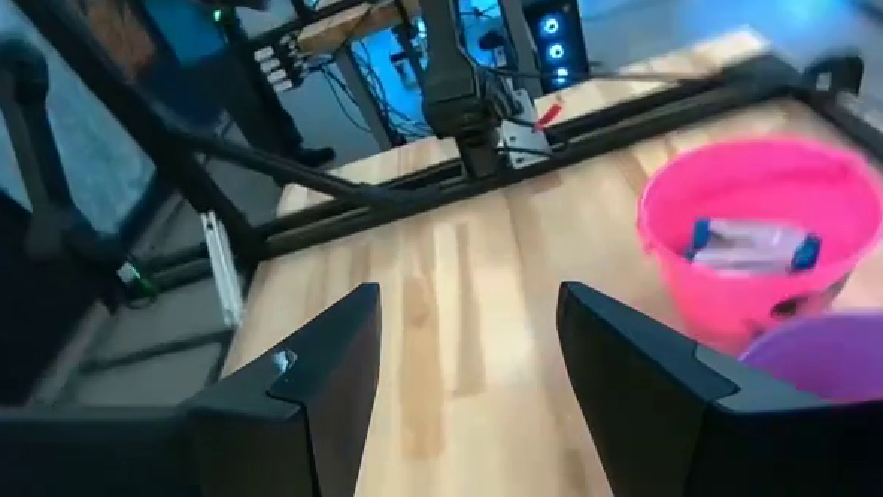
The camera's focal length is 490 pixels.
Prompt: What is the depth gap between the gripper fingertips and the pink bucket @ (x=777, y=178), along the approach direction only? (in millimetres)
Response: 278

Prompt: The gripper tips — how far from the purple bucket @ (x=841, y=355)? (in millimetres)
Response: 283

Prompt: The gripper needs to line up with the pink bucket @ (x=777, y=178); what side-to-side move does that take? (in millimetres)
Response: right: 262

